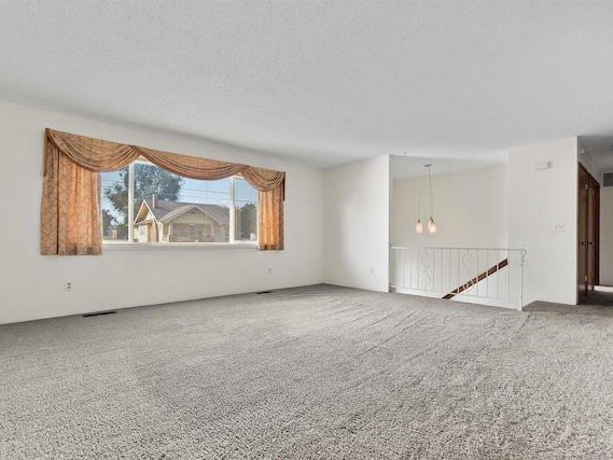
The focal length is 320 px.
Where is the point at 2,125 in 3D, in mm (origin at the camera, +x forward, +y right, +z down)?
(3819, -3552, -1223)

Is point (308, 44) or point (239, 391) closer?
point (239, 391)

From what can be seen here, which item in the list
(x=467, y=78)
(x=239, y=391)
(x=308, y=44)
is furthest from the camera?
(x=467, y=78)

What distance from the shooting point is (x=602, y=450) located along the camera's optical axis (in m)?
1.45

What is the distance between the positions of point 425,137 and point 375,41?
2.77m

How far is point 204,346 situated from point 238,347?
33 cm

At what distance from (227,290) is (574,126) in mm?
5809

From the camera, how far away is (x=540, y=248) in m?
5.00

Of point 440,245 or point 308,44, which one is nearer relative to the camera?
point 308,44

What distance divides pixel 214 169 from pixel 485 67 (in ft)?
13.3

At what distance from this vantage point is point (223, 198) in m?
5.81

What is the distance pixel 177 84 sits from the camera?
10.8 feet

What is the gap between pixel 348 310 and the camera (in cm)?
442

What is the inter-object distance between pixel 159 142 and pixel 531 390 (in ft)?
17.3

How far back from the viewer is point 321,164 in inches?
268

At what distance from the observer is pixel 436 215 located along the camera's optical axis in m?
7.70

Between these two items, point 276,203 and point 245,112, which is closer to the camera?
point 245,112

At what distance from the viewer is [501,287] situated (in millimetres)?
6378

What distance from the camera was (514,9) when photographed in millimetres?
2082

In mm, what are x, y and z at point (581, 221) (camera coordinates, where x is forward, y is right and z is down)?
(4991, 4411, -138)

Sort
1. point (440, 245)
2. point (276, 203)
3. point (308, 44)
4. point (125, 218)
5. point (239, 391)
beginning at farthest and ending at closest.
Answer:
point (440, 245) → point (276, 203) → point (125, 218) → point (308, 44) → point (239, 391)

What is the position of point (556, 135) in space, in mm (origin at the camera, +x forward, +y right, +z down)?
(4627, 3713, -1407)

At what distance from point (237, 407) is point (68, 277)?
357 centimetres
